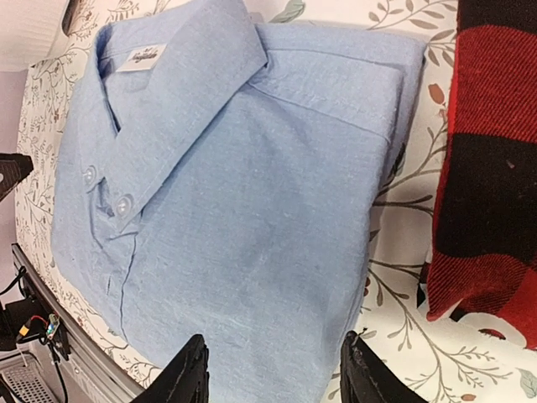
> To place a caption next to the white label at (143, 58) outside the gap between the white label at (143, 58) and the gripper, should it sit to the right or left of the white label at (143, 58)?
Left.
> A gripper heading camera-right to come level with the white label at (143, 58) halts here. Which error is this, stopped short or overshot?
Overshot.
